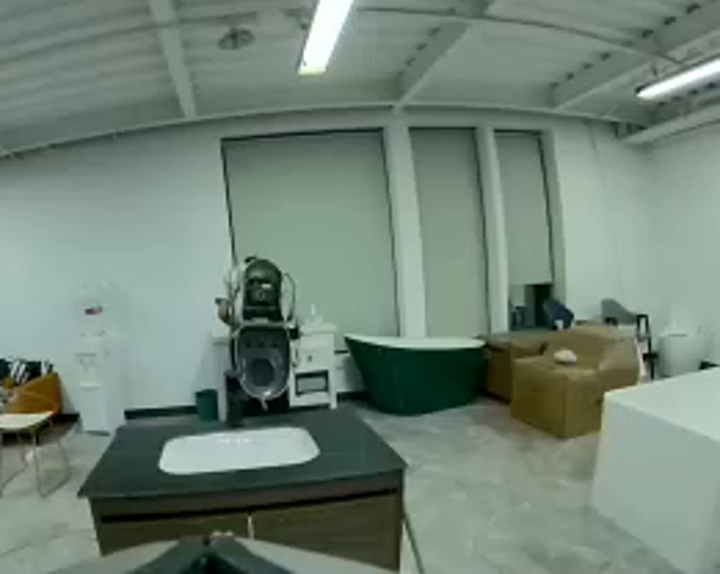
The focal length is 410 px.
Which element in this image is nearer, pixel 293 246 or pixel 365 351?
pixel 365 351

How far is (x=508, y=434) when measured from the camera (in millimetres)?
3110

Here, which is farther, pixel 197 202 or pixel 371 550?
pixel 197 202

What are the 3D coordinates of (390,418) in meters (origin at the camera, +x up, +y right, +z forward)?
(-1.078, 0.286, 3.510)

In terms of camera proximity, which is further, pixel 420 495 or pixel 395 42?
pixel 395 42

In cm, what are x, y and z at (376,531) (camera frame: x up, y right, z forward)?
(-62.3, 7.6, 101.5)

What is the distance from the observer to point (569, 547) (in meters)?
1.739

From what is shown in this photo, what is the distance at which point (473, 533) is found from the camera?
1.874m

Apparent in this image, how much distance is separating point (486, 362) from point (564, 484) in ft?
5.454

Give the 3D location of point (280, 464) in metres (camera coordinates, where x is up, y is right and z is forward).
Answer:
(-0.454, -0.184, 1.003)

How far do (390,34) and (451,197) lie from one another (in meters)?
1.800

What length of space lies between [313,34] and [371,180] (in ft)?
6.502

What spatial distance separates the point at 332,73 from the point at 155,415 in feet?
11.415

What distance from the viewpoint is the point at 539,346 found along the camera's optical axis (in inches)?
146.62

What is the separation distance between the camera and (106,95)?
2.928 m

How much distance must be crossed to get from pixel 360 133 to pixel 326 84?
62.5cm

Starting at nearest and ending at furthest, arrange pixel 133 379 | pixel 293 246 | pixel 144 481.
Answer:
pixel 144 481
pixel 133 379
pixel 293 246

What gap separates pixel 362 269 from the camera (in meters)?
4.170

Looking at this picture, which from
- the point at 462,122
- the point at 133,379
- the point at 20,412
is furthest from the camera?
the point at 462,122

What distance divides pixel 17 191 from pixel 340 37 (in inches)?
124.42

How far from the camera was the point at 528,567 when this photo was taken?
161.8cm

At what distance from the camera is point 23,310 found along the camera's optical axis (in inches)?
118.45

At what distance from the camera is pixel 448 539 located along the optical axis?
1834mm
